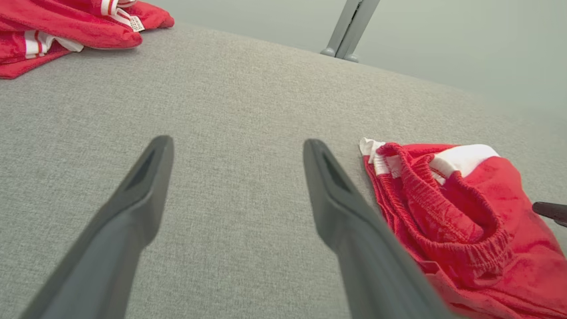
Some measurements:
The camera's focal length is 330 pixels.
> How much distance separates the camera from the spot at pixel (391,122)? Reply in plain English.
Seen from the camera, the spot at pixel (391,122) lies at a depth of 40.3 cm.
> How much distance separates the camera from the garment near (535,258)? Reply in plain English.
Seen from the camera, the garment near (535,258) lies at a depth of 27.5 cm.
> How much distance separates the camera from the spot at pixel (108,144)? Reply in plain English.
Seen from the camera, the spot at pixel (108,144) lies at a depth of 24.9 cm.
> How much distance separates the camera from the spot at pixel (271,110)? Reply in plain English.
Seen from the camera, the spot at pixel (271,110) lies at a depth of 34.4 cm.
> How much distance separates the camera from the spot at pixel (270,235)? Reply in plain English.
Seen from the camera, the spot at pixel (270,235) lies at a depth of 24.9 cm.
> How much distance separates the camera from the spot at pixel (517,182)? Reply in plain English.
Seen from the camera, the spot at pixel (517,182) lies at a depth of 32.1 cm.
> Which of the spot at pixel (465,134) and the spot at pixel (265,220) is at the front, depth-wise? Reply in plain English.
Comparing how far the spot at pixel (465,134) and the spot at pixel (265,220) are from the camera, the nearer is the spot at pixel (265,220).
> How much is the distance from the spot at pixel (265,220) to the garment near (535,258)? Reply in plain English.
Straight-line distance, the spot at pixel (265,220) to the garment near (535,258): 20.4 cm.
